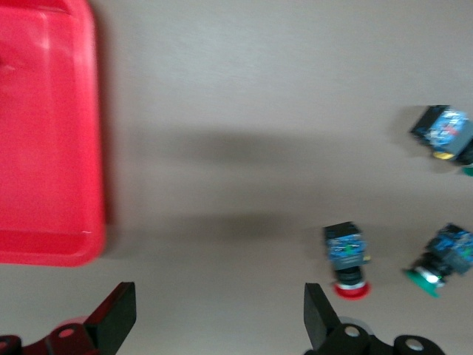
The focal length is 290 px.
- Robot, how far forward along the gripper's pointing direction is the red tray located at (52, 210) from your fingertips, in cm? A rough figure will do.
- 14 cm
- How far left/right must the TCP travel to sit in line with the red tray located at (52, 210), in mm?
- Left by 190 mm
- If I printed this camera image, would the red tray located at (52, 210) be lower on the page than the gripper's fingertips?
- No
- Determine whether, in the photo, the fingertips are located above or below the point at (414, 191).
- Below
